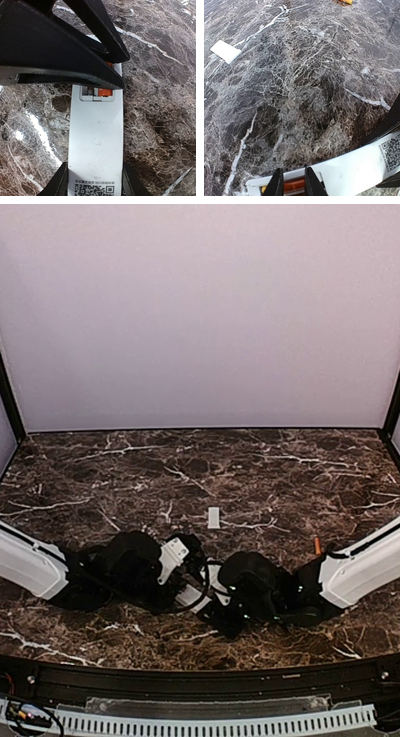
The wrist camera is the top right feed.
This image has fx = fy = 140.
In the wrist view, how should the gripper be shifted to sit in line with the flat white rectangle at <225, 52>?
Left 99 mm, then up 75 mm.
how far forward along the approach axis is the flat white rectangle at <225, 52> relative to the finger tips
About 133 mm.
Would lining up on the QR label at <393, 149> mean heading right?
Yes.
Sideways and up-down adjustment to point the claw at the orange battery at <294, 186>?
Right 0 mm, then down 7 mm.
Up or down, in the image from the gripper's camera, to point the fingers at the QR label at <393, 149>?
Up.
